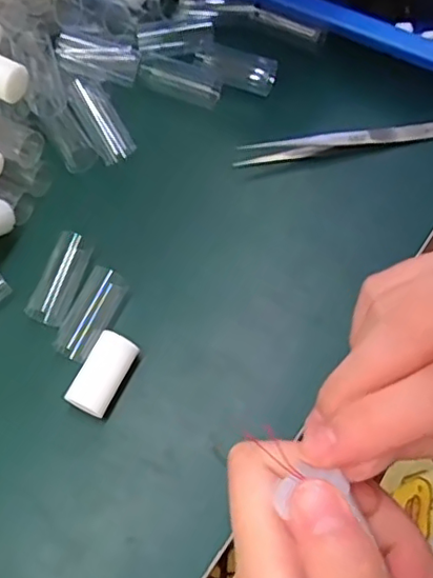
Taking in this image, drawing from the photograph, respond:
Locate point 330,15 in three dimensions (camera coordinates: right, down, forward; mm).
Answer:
(67, -162, 381)

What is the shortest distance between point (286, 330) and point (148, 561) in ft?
0.446

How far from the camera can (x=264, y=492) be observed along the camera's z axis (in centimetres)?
17.7

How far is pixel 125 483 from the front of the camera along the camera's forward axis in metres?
0.296

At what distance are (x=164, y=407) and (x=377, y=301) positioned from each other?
6.21 inches

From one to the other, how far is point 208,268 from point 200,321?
32 millimetres

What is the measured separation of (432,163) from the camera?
38.2 centimetres

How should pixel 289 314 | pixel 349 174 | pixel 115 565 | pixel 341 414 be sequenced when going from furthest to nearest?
1. pixel 349 174
2. pixel 289 314
3. pixel 115 565
4. pixel 341 414

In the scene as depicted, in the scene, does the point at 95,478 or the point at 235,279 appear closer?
the point at 95,478

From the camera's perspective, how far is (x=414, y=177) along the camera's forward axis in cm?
38.0

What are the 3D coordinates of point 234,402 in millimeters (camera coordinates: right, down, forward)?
(9, 58, 316)

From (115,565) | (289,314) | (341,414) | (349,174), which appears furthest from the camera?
(349,174)

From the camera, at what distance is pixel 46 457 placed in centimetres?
30.1

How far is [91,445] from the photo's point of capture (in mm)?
304

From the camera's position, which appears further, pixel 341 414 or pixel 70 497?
pixel 70 497

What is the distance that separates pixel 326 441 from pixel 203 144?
0.805 ft

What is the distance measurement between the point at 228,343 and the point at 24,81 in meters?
0.179

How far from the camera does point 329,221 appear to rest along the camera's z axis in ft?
1.189

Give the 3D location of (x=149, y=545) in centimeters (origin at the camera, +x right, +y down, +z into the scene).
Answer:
(-3.1, 12.1, 28.6)

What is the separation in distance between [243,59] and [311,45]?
0.153ft

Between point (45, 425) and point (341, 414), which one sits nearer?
point (341, 414)

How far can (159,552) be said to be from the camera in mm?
284

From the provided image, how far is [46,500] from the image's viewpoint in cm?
29.2
